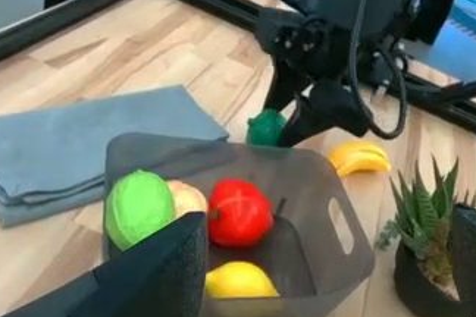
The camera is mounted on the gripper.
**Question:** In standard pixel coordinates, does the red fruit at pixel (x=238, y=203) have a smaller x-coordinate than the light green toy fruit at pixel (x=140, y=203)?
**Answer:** no

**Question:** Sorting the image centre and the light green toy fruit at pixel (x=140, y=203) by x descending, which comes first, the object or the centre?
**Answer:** the centre

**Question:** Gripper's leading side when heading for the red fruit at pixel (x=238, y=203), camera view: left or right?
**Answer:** left

